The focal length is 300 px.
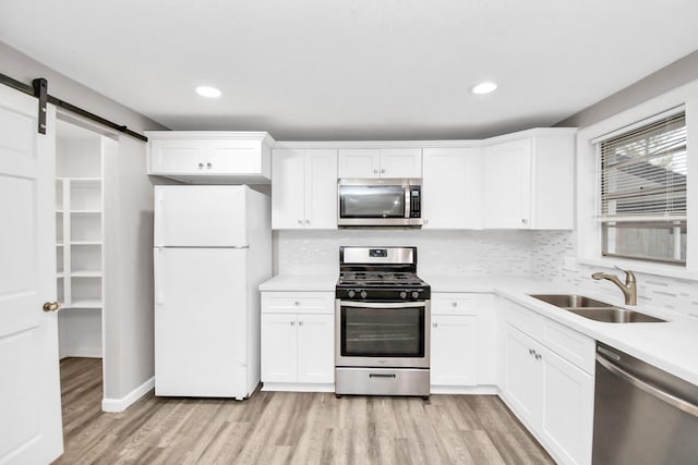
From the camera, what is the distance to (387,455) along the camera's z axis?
1.88m

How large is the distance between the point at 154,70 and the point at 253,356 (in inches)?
86.7

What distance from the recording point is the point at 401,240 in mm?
3168

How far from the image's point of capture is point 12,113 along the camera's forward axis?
5.01ft

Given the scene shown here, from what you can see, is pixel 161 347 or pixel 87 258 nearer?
pixel 161 347

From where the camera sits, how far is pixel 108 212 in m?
2.26

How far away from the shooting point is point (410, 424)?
2.18 metres

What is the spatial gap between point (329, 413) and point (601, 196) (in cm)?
272

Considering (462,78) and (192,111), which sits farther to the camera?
(192,111)

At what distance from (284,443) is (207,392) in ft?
2.75

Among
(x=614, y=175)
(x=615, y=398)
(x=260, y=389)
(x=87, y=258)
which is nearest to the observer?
(x=615, y=398)

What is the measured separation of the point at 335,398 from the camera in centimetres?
252

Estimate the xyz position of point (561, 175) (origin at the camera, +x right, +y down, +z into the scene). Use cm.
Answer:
(178, -48, 249)

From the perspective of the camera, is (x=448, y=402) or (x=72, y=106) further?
(x=448, y=402)

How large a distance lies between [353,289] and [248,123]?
5.71 feet

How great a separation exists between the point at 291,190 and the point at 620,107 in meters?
2.61

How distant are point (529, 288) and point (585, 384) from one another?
1077 mm

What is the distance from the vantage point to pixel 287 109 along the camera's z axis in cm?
233

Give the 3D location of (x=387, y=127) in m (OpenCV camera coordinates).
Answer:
(0.36, -0.96, 2.72)

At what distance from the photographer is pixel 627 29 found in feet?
4.57

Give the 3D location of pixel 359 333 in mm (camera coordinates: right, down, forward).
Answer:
(88, 862, 2523)

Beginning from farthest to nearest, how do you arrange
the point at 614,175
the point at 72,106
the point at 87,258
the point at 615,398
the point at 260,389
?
1. the point at 87,258
2. the point at 260,389
3. the point at 614,175
4. the point at 72,106
5. the point at 615,398

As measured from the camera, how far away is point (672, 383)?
1.14 m
